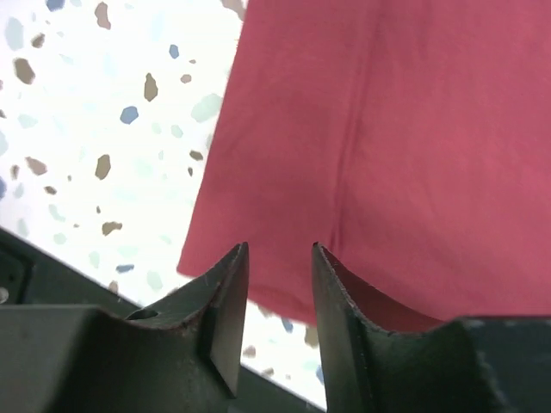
<question>I want the depth gap: how far behind the spot at pixel (115, 17) is the spot at pixel (3, 177), in cm?</question>
<answer>3.7 cm</answer>
<question>Depth reading at the spot at pixel (482, 254), in cm?</question>
<answer>21.4 cm</answer>
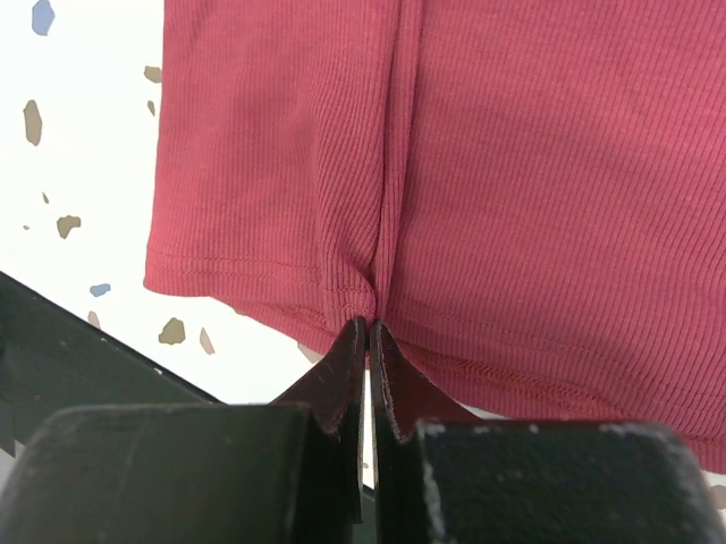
<question>I want the depth gap: how far behind the spot at pixel (515, 292) is the spot at pixel (270, 278), in cm?</question>
<answer>2.7 cm</answer>
<question>Depth reading at the spot at pixel (211, 109), in cm?</question>
<answer>15.8 cm</answer>
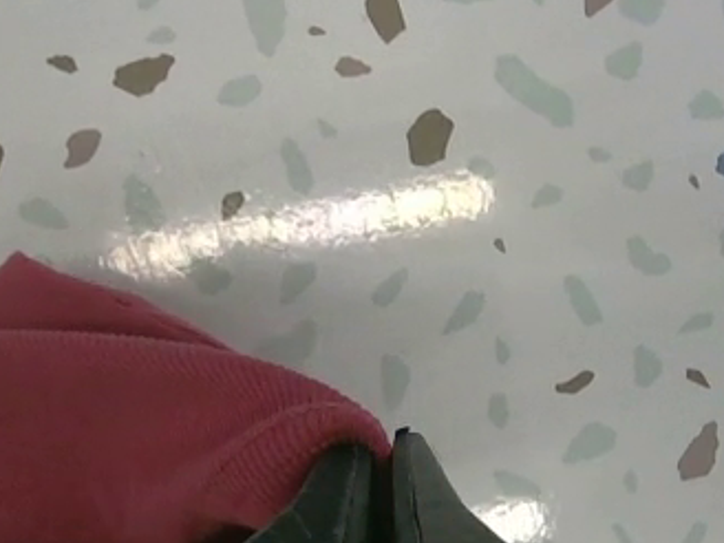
<question>I want the depth gap: how far behind the spot at pixel (34, 526) is the spot at pixel (621, 347), in cm?</question>
<answer>8.1 cm</answer>
<question>Depth reading at the spot at pixel (431, 177), in cm?</question>
<answer>28.7 cm</answer>
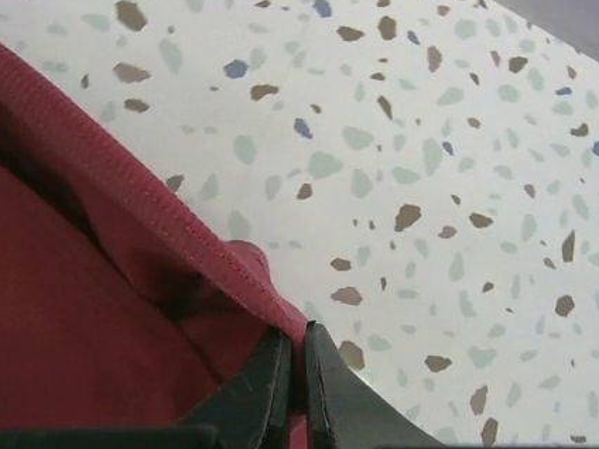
<question>Depth reading at the spot at pixel (300, 292), in cm?</question>
<answer>34.5 cm</answer>
